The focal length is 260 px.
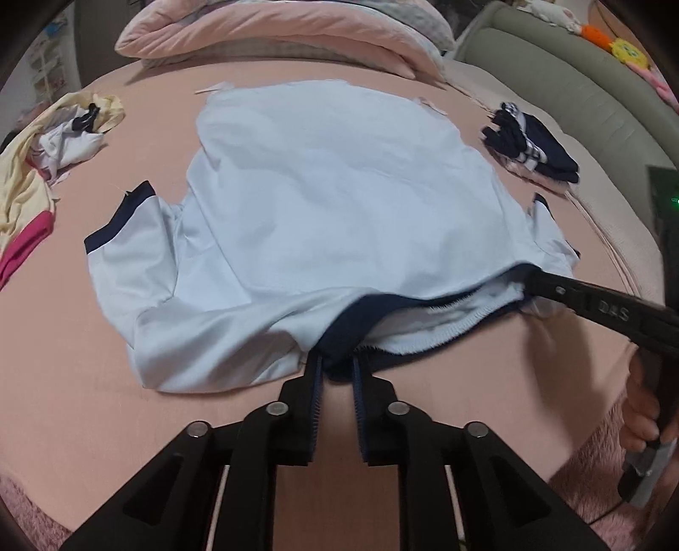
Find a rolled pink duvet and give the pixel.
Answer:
[277, 34]

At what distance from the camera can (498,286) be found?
160 millimetres

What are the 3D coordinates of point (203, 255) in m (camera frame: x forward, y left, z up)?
(0.145, 0.082, 0.020)

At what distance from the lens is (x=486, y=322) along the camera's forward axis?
16.4cm

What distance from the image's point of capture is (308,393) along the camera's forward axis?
0.086 m

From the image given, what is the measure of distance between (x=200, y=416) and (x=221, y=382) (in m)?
0.025

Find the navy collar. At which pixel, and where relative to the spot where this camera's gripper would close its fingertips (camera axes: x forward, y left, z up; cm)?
(352,318), offset (-1.5, -0.7, 2.1)

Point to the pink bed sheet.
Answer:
(106, 424)

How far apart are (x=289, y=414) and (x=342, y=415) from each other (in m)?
0.059

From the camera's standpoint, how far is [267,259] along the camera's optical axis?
0.145 m

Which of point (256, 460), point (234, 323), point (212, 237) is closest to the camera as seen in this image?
point (256, 460)

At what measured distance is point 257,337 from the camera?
11.0 centimetres

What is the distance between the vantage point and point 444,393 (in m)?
0.136

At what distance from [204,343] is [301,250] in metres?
0.075

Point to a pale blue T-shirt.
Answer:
(340, 190)

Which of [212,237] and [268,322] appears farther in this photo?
[212,237]

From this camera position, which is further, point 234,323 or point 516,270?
point 516,270

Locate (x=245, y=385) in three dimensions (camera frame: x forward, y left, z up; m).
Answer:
(0.120, 0.047, -0.050)

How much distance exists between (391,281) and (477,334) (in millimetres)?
74

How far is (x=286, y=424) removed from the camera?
71 millimetres

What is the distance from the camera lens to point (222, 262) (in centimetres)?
14.4
